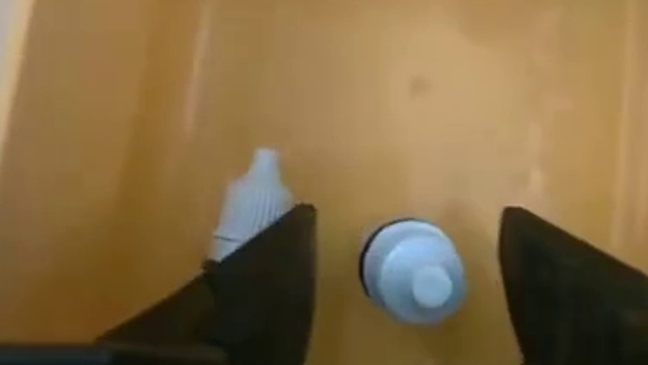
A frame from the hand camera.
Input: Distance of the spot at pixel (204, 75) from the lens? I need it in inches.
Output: About 5 inches
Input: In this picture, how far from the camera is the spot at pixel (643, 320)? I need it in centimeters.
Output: About 6 centimeters
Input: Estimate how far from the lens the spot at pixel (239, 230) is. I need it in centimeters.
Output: About 12 centimeters
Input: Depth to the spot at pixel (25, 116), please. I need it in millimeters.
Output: About 82 millimeters
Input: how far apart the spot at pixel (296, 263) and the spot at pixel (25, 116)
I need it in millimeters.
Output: About 45 millimeters
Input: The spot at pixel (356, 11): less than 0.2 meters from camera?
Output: Yes
